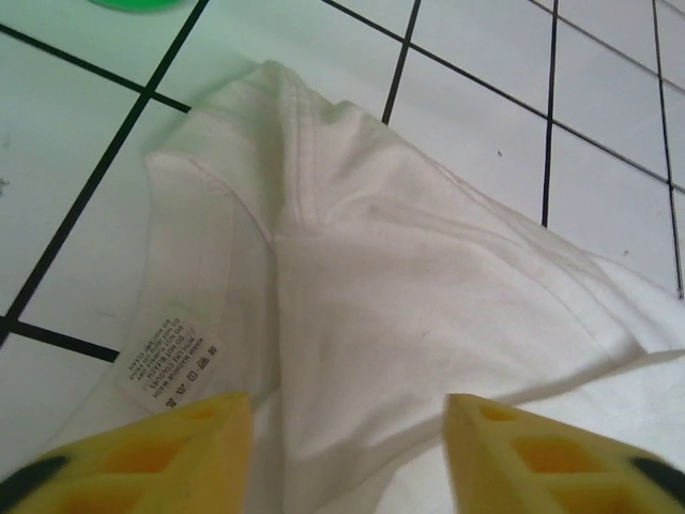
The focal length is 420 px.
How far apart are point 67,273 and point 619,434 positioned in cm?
24.0

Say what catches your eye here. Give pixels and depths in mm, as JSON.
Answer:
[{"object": "fabric", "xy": [353, 288], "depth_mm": 173}, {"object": "care label", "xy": [171, 359], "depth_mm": 141}]

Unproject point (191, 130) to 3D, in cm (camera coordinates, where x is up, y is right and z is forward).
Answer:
(5.3, -6.1, 17.1)

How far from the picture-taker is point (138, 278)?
14.6cm

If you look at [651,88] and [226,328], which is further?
[651,88]

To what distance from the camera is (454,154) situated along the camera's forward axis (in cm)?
21.7

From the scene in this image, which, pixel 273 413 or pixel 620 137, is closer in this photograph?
pixel 273 413

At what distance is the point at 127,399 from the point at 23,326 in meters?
0.039

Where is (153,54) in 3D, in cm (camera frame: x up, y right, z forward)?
(8.7, -7.9, 17.7)

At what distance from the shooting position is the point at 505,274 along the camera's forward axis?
8.00 inches

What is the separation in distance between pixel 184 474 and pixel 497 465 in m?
0.046

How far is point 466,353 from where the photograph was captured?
0.181 m

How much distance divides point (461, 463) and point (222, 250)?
0.369 feet

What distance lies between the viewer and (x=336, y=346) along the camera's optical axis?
0.163m

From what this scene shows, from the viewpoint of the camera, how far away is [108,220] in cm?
14.9

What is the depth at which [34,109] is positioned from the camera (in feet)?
0.501

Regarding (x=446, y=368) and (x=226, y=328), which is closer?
(x=226, y=328)

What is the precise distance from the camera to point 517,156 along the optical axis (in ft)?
0.767
